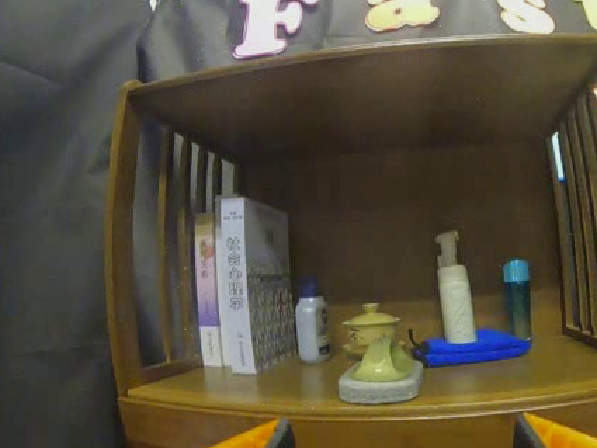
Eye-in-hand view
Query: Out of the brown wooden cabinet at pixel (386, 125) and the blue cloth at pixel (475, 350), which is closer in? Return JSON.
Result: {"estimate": "blue cloth"}
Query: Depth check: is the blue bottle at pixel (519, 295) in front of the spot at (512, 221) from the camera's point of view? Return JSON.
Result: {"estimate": true}
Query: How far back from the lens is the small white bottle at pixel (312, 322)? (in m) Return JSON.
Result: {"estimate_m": 0.557}
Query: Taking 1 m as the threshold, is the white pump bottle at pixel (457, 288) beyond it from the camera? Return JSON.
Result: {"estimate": false}
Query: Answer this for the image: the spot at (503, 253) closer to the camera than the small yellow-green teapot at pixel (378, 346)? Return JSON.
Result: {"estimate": false}
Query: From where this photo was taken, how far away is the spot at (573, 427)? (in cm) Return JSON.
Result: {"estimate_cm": 27.8}
